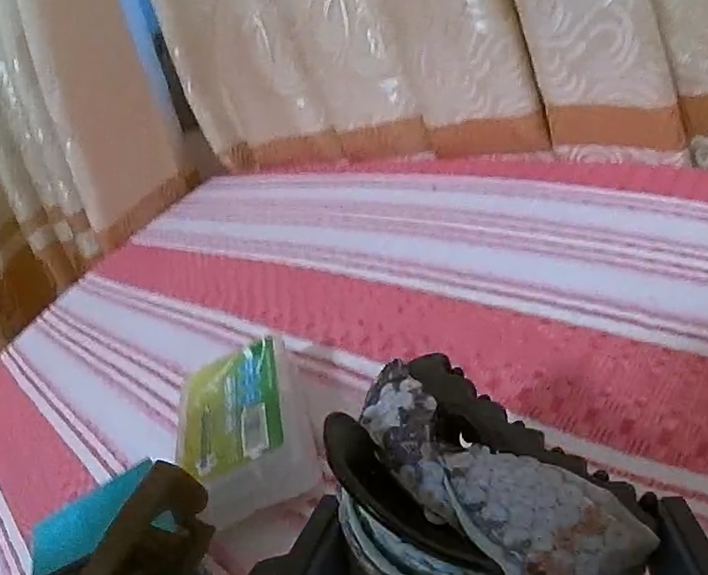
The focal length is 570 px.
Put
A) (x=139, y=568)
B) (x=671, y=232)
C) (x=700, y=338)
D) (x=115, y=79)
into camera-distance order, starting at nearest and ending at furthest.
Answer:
(x=139, y=568)
(x=700, y=338)
(x=671, y=232)
(x=115, y=79)

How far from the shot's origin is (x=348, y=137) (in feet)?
1.584

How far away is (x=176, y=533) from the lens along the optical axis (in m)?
0.145

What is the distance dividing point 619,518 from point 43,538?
0.675 ft

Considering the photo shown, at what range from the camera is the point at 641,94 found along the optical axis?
29.5cm

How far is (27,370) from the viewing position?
0.406m

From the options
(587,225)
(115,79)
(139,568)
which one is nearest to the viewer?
(139,568)

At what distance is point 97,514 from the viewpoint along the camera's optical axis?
0.608 feet

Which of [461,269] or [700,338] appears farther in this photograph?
[461,269]

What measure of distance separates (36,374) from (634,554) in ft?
1.403

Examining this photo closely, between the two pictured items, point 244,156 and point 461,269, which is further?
point 244,156

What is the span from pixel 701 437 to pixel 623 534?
94 millimetres

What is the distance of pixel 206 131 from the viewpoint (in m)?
0.604

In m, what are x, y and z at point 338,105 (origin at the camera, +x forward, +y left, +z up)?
(0.468, 0.018, 0.152)

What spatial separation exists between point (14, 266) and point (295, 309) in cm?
95.8

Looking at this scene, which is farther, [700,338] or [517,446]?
[700,338]

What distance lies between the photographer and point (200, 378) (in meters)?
0.240

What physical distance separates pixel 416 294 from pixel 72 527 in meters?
0.191

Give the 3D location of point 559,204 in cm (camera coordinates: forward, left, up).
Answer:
(31.2, -11.6, 5.0)

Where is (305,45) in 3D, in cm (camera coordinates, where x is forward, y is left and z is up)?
(44.6, 4.9, 19.9)

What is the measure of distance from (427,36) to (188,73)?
0.305m

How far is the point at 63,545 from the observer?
179 millimetres

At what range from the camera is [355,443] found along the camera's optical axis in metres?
0.111
